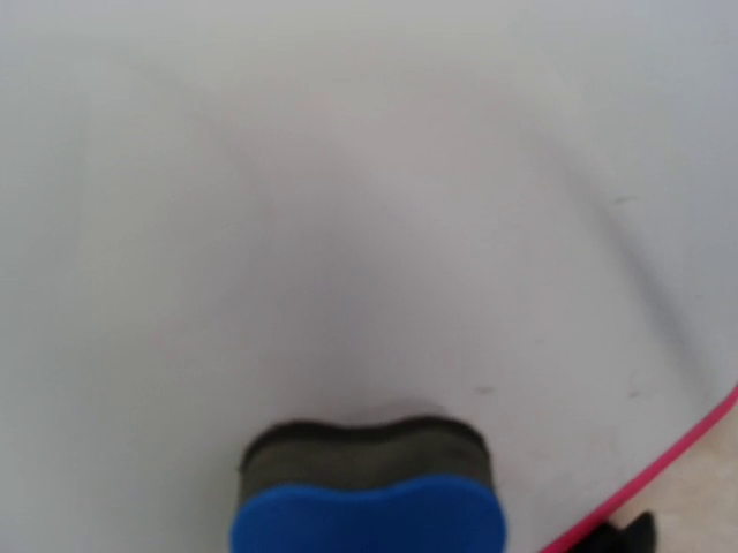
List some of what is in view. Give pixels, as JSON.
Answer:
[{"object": "blue eraser", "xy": [369, 507]}]

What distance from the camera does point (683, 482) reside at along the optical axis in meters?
0.180

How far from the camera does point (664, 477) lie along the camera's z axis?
18.0 cm

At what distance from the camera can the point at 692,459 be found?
18.7 centimetres
